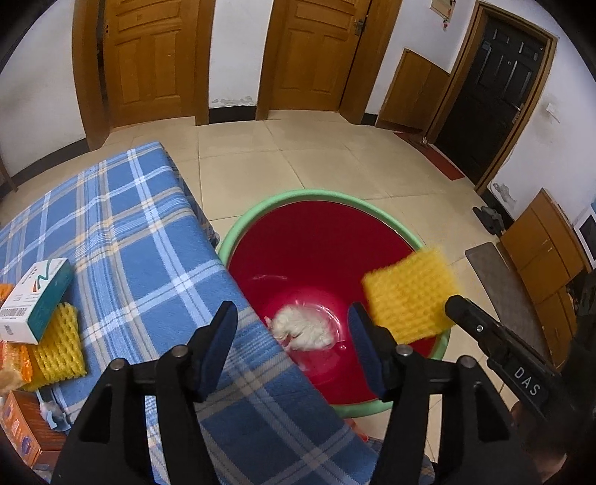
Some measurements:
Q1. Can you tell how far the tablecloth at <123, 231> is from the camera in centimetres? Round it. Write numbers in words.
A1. Seventeen centimetres.

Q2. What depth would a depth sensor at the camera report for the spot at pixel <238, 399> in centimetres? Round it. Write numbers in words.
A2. Twelve centimetres.

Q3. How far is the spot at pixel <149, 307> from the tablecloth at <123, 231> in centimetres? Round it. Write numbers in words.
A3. Nine centimetres.

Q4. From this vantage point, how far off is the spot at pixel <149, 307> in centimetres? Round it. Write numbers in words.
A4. Fourteen centimetres.

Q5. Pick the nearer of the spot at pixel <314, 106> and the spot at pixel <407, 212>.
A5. The spot at pixel <407, 212>.

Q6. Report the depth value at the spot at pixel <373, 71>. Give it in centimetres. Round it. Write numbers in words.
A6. One hundred forty-five centimetres.

